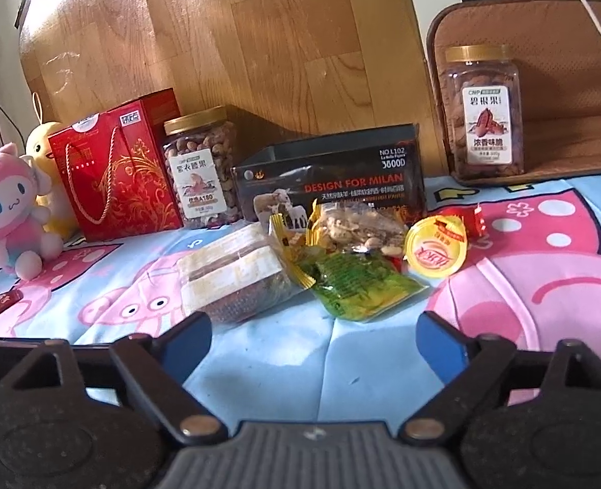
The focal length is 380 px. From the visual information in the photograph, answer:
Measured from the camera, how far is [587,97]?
0.41 metres

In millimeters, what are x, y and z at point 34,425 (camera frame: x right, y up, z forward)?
(-47, -32, 49)

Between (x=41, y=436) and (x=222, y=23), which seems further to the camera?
(x=222, y=23)

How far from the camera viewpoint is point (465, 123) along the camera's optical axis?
40.0cm

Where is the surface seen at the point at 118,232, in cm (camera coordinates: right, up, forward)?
(-28.3, 1.7, 54.5)

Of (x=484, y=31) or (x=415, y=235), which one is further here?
(x=484, y=31)

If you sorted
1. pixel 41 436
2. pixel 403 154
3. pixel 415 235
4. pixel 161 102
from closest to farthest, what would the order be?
pixel 41 436 < pixel 415 235 < pixel 403 154 < pixel 161 102

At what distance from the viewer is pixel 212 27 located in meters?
0.50

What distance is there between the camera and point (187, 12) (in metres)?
0.49

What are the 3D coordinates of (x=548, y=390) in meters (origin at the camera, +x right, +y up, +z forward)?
(0.049, -0.030, 0.060)

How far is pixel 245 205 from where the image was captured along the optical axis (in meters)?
0.41

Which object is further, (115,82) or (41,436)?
(115,82)

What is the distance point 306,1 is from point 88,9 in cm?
40.0

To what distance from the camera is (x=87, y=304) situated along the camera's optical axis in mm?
359

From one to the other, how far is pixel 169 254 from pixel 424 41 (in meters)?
0.44

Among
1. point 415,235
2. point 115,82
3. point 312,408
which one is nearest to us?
point 312,408

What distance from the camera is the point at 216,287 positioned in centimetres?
27.1

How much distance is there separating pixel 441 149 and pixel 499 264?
299mm

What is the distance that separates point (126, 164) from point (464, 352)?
0.51 meters

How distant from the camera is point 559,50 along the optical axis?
0.39 meters

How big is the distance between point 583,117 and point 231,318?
55.5cm

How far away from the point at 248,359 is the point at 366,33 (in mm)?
450

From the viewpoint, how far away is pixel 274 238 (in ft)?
0.99
